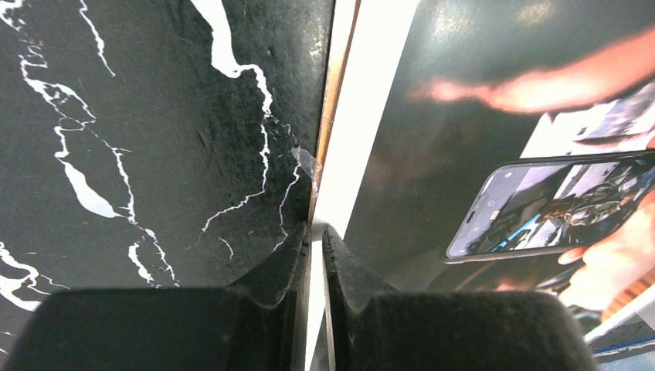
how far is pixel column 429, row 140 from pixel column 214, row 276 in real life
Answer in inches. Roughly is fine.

Roughly 5 inches in a straight line.

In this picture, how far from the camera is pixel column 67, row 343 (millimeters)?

Estimated at 30 millimeters.

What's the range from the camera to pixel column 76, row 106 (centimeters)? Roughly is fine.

10 centimeters, roughly.

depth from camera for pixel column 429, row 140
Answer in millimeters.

Depth: 126 millimeters.

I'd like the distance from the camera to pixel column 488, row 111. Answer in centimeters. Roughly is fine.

It's roughly 12 centimeters from the lens.

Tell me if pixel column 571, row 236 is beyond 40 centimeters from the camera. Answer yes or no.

No.

